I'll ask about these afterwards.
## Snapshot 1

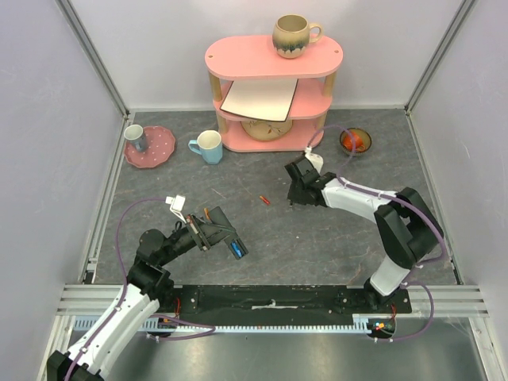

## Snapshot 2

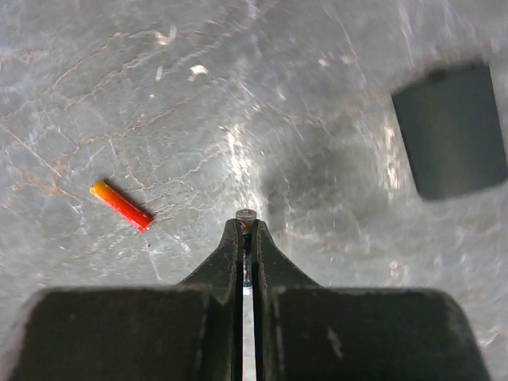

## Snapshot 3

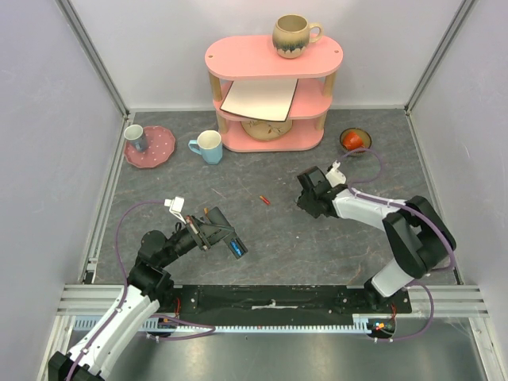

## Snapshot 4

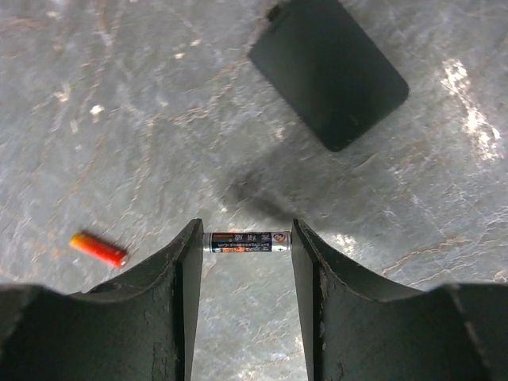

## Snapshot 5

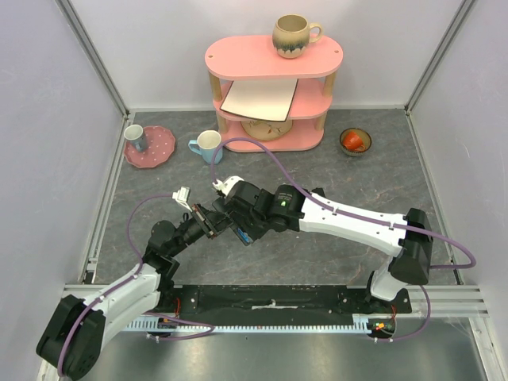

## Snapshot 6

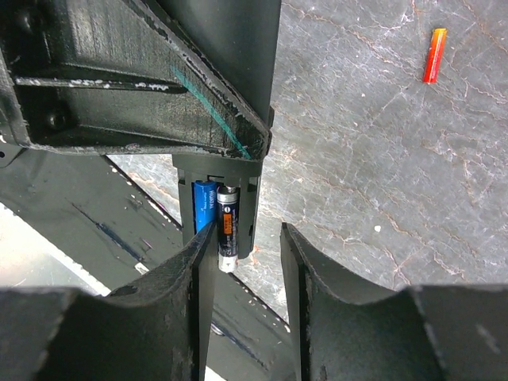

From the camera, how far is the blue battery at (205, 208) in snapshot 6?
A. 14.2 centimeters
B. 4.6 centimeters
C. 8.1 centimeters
A

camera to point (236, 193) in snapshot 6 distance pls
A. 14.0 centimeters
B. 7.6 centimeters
A

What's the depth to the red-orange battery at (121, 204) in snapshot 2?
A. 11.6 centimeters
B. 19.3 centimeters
B

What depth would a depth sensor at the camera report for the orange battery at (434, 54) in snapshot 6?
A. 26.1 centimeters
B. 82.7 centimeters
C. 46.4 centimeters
A

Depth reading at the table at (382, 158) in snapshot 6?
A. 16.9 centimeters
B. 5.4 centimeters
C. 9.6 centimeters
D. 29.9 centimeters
D

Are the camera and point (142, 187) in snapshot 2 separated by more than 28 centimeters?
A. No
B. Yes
A

